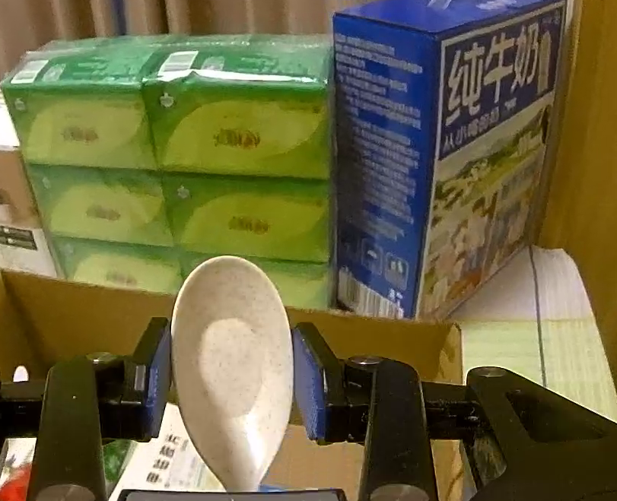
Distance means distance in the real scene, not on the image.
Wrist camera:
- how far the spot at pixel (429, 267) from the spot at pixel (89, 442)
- 41.9 cm
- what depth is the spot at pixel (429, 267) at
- About 46.7 cm.
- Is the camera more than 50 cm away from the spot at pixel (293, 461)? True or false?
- False.
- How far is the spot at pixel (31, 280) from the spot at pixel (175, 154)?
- The distance is about 15.0 cm.
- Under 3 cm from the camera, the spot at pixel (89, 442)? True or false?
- False.
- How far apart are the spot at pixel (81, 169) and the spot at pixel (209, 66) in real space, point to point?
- Roughly 15.0 cm.
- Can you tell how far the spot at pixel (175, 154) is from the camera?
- Roughly 43.2 cm from the viewpoint.
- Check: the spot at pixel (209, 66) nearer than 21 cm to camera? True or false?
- False.
